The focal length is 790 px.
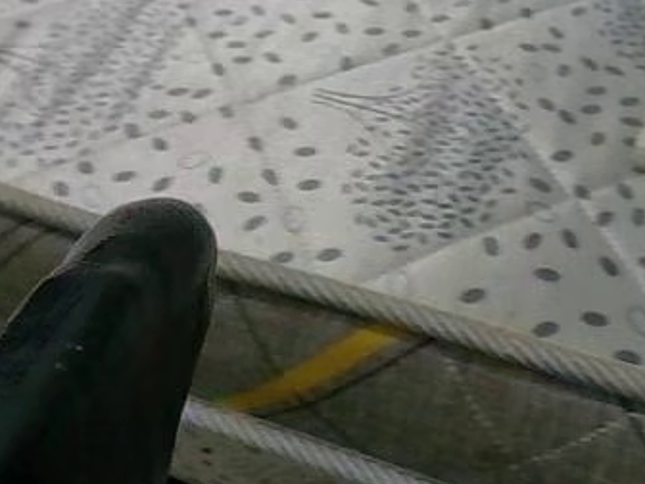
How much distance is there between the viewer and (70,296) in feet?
0.247

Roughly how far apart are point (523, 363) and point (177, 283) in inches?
7.14

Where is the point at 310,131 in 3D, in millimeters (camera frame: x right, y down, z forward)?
(-5, -44, 309)

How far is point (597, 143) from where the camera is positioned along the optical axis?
295 millimetres

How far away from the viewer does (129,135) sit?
12.47 inches

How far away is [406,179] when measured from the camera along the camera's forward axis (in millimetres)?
292

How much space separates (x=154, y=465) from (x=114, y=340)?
0.020 metres

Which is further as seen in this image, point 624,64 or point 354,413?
point 624,64

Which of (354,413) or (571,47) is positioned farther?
(571,47)

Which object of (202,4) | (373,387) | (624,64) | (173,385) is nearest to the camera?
(173,385)

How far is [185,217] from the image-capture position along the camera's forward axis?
0.326 ft

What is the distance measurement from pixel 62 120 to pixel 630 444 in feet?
0.808

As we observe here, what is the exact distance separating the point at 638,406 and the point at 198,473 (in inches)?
8.89

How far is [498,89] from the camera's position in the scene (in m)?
0.315

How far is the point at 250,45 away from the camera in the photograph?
0.341 metres

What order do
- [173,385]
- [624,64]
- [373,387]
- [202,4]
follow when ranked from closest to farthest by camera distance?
[173,385] → [373,387] → [624,64] → [202,4]

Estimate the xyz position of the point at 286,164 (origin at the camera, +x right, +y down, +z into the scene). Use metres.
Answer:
(-0.013, -0.030, 0.301)

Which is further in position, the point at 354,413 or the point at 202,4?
the point at 202,4

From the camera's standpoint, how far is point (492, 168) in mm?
291

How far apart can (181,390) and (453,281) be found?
7.13 inches

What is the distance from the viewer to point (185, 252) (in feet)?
0.309

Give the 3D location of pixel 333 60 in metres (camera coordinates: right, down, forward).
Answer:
(0.005, -0.078, 0.331)

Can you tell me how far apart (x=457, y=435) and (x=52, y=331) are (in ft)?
0.701
